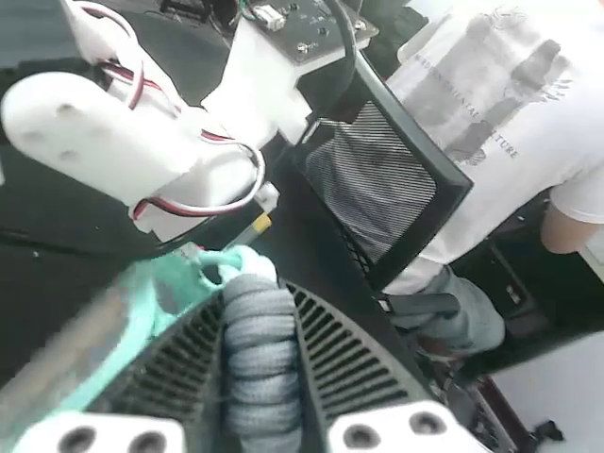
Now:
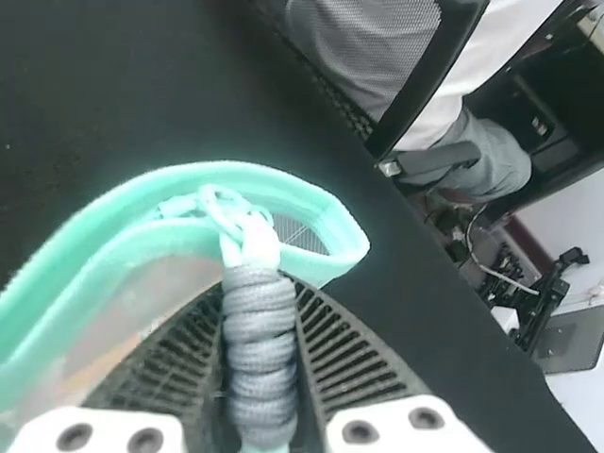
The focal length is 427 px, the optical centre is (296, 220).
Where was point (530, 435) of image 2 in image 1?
out of view
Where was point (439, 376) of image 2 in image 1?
out of view
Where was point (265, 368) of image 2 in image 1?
moved
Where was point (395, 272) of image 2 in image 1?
hidden
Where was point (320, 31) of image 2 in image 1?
[333, 187]
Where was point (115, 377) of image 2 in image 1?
on the gripper
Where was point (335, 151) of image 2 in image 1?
[338, 283]
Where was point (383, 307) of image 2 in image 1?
hidden
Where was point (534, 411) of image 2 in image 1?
out of view
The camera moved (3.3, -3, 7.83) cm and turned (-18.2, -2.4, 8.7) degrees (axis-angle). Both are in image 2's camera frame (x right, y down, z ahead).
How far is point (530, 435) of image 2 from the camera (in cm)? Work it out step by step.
Match in image 1: out of view, so can't triangulate
Estimated depth ≈ 42.2 cm
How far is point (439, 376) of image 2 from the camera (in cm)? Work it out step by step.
Match in image 1: out of view, so can't triangulate
Estimated depth ≈ 40.6 cm
